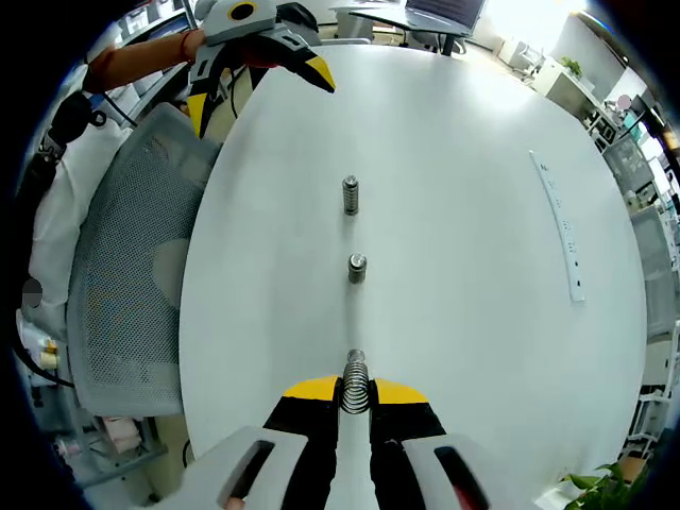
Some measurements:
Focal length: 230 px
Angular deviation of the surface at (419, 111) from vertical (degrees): 90
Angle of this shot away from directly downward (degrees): 18
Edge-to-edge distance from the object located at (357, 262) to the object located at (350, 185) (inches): 2.6
